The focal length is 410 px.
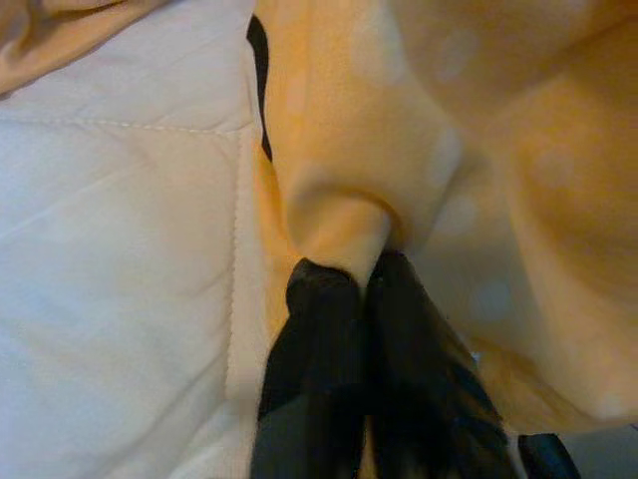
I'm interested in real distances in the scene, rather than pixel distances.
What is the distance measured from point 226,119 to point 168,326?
0.240 ft

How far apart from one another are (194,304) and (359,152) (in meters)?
0.069

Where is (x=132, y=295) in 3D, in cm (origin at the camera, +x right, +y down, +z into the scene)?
(-5.4, 1.6, 11.5)

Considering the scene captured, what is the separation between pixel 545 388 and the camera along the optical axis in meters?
0.109

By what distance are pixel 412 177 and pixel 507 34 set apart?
0.120 ft

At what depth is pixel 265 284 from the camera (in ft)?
0.378

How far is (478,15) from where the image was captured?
3.03 inches

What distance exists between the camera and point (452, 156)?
76 mm

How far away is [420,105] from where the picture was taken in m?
0.071

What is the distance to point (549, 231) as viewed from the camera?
94mm

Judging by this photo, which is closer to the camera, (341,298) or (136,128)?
(341,298)

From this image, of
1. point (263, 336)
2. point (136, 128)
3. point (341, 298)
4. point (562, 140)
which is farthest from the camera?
point (136, 128)

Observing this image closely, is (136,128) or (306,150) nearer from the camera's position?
(306,150)

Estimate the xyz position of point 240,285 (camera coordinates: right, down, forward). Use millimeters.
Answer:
(-23, 13, 117)

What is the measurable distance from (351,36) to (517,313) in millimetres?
74

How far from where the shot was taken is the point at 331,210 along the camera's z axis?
7.6 cm

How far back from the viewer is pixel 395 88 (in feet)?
0.227

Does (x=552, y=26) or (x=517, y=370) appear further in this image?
(x=517, y=370)

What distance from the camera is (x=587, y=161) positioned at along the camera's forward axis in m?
0.090

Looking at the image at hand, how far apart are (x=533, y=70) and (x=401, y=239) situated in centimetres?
4.7

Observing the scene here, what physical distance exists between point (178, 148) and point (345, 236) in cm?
8.9

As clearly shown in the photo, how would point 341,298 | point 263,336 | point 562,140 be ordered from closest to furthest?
1. point 341,298
2. point 562,140
3. point 263,336

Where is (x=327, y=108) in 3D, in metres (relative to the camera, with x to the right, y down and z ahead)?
(0.001, -0.023, 0.072)
